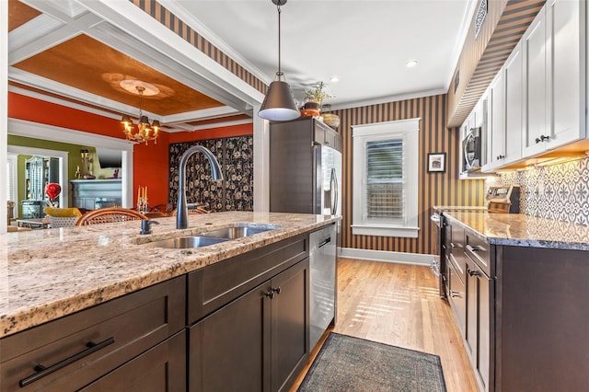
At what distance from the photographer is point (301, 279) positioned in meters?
1.64

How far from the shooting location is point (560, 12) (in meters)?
1.37

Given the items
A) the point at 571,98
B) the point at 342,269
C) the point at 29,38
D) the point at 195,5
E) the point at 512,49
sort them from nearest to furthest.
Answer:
the point at 571,98, the point at 512,49, the point at 195,5, the point at 29,38, the point at 342,269

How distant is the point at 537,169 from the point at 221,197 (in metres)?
5.16

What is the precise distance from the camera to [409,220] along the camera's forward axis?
4594mm

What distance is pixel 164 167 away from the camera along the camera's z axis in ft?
20.9

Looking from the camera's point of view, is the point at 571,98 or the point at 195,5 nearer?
the point at 571,98

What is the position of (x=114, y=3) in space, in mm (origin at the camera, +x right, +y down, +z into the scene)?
(-1213, -1299, 1878)

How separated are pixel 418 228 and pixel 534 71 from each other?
10.5 feet

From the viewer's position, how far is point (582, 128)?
1205 mm

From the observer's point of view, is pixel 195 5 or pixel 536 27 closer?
pixel 536 27

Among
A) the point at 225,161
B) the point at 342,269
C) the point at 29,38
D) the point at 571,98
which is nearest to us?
the point at 571,98

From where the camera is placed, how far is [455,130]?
436 cm

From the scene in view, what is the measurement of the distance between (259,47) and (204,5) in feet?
2.57

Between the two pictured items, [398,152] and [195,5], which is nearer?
[195,5]

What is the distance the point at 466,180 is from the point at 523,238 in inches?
136

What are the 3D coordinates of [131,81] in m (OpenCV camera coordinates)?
(-2.29, -1.60, 3.90)

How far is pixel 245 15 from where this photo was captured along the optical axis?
256 centimetres

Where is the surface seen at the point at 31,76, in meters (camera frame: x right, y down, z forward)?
(-3.47, -1.57, 3.68)

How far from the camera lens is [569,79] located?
51.0 inches

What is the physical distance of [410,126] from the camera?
180 inches

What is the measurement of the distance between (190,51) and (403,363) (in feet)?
10.2

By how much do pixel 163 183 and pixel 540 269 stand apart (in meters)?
6.53
